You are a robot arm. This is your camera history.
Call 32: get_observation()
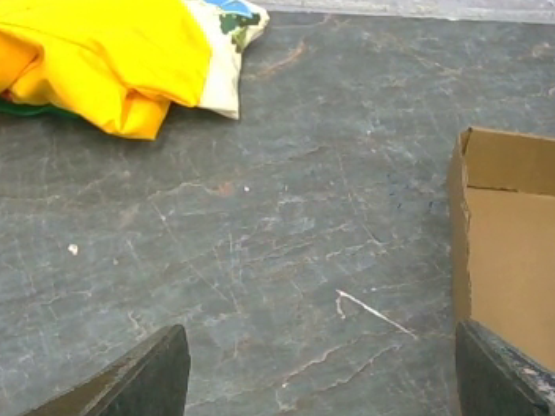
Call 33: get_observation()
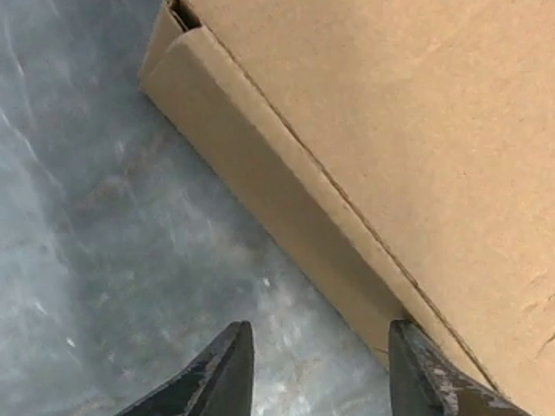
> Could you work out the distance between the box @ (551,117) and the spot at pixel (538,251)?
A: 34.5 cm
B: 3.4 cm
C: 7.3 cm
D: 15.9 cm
B: 3.4 cm
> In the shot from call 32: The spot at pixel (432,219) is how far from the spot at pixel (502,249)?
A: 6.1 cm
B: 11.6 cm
A: 6.1 cm
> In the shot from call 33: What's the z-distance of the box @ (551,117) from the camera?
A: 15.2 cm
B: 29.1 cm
A: 15.2 cm
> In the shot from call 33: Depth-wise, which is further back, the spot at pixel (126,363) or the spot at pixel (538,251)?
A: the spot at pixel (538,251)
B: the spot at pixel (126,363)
B: the spot at pixel (126,363)
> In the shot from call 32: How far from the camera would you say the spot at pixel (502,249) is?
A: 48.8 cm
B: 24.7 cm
A: 48.8 cm
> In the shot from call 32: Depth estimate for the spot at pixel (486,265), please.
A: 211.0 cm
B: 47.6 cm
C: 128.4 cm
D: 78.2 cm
B: 47.6 cm
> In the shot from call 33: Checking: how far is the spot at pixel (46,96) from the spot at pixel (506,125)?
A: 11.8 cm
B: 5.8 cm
A: 11.8 cm
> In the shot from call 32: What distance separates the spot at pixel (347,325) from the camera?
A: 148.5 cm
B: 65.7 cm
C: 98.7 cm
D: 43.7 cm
D: 43.7 cm
